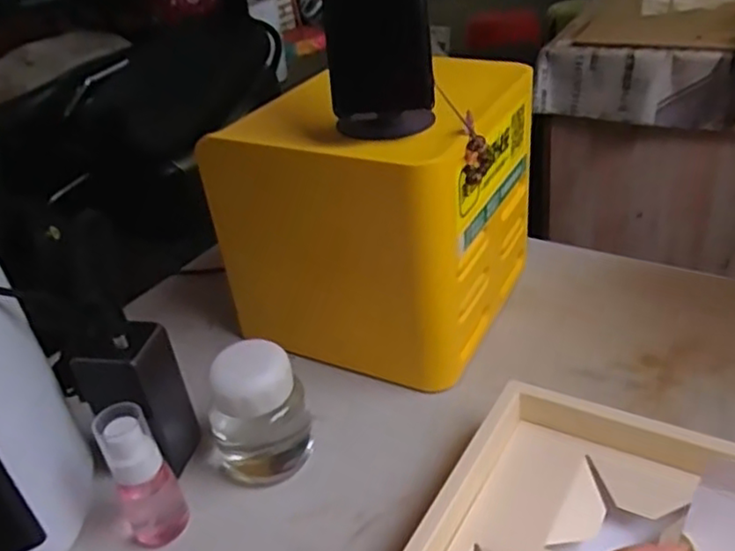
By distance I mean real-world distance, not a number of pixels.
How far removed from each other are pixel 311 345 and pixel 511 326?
7.99 inches

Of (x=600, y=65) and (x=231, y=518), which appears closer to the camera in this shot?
(x=231, y=518)

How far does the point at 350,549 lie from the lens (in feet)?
1.56

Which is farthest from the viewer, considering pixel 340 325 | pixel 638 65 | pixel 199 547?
pixel 638 65

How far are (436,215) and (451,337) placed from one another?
0.12 meters

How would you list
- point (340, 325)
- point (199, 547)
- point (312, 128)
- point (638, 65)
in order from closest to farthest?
point (199, 547), point (312, 128), point (340, 325), point (638, 65)

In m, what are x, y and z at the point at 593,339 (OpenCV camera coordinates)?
(0.223, 0.063, 0.637)

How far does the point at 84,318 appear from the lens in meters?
0.48

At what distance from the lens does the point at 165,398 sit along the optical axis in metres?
0.53

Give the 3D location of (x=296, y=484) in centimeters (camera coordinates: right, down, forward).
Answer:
(-5.6, 16.7, 53.0)

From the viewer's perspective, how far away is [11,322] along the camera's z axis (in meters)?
0.45

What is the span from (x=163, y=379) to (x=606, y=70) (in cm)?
139.1

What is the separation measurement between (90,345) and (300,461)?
188mm

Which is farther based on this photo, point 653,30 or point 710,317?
point 653,30

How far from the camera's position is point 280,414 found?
20.30 inches

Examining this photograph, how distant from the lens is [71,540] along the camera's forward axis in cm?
50.6

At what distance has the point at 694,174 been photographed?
5.228ft

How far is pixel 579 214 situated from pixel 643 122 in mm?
324

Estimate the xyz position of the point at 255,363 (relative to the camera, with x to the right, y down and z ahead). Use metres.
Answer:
(-0.083, 0.066, 0.500)

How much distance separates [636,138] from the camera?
161.7 cm

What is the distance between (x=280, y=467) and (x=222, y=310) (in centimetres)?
27.9

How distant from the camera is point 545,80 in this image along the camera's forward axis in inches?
64.58

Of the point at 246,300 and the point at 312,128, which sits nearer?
the point at 312,128
